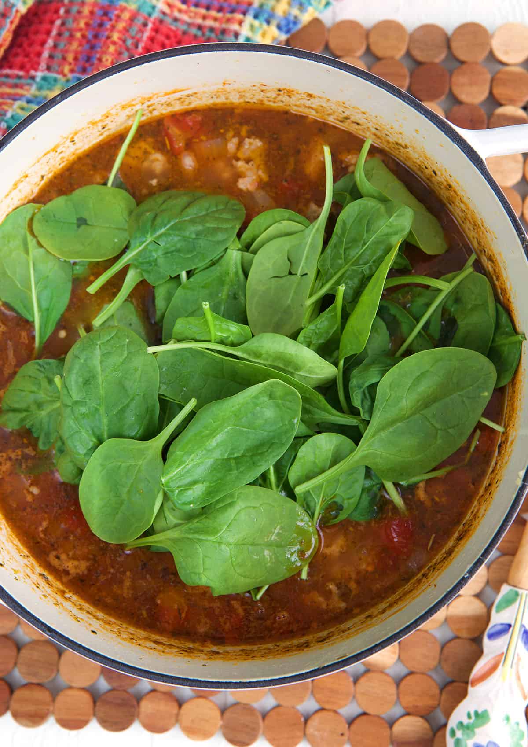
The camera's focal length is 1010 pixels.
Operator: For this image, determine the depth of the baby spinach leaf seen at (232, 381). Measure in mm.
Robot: ~463 millimeters
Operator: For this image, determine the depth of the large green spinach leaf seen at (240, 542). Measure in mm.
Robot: ~455 millimeters
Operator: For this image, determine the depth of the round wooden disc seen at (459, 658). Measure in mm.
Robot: ~524 millimeters
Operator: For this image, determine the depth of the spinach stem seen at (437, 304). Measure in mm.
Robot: ~468 millimeters
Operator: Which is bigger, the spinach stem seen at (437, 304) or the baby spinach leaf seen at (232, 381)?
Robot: the baby spinach leaf
